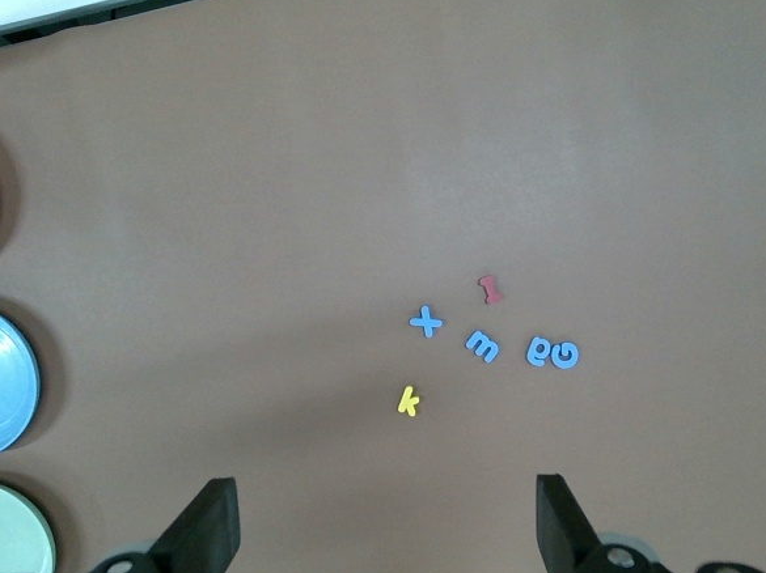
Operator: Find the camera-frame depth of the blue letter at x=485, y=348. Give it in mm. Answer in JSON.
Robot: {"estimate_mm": 596}
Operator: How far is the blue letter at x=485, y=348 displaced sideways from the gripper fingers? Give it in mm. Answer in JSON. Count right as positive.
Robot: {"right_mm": 89}
